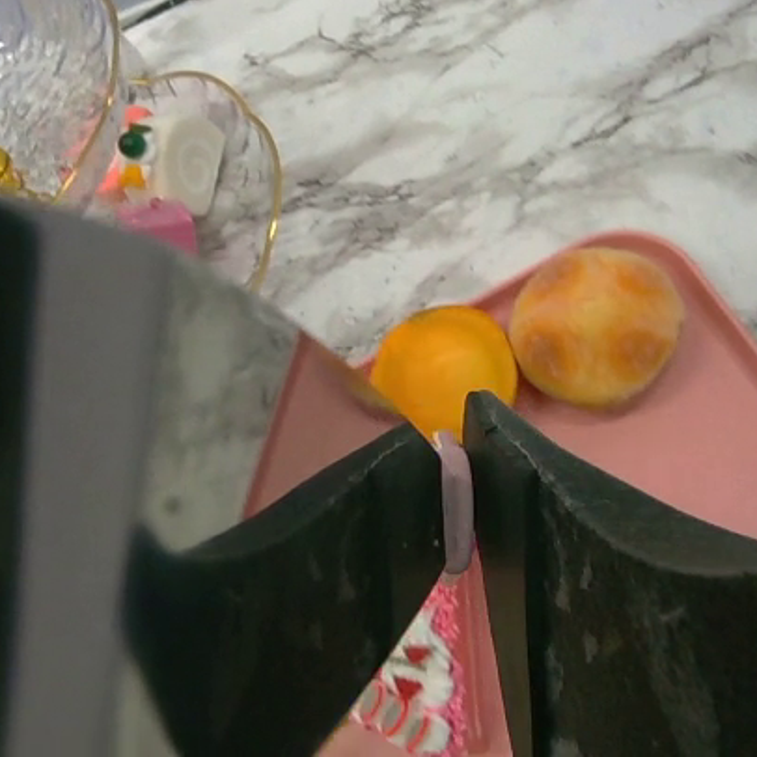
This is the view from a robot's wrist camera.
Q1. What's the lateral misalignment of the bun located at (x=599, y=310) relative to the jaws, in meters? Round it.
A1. 0.10 meters right

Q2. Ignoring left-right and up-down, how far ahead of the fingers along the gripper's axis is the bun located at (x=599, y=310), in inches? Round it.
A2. 4 inches

